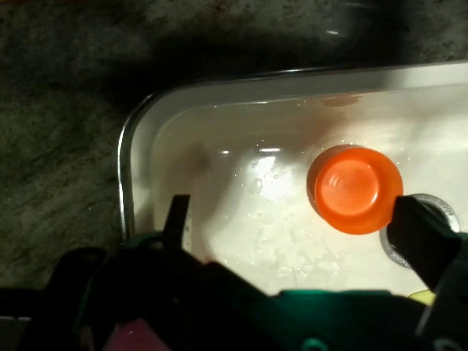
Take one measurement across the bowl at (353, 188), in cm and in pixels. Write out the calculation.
Real size ≈ 12.1 cm
Edges: (334, 228), (371, 149)
Apparent size = √((371 − 334)² + (228 − 149)²) = 87 px
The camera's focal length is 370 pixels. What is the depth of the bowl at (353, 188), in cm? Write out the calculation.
Distance = focal length × real size ÷ apparent size = 370 × 12.1 ÷ 87 = 51.5 cm
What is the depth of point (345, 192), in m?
0.538
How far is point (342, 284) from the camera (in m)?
0.553
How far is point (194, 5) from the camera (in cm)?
34.8
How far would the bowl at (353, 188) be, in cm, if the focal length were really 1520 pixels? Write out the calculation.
Distance = focal length × real size ÷ apparent size = 1520 × 12.1 ÷ 87 = 211.4 cm
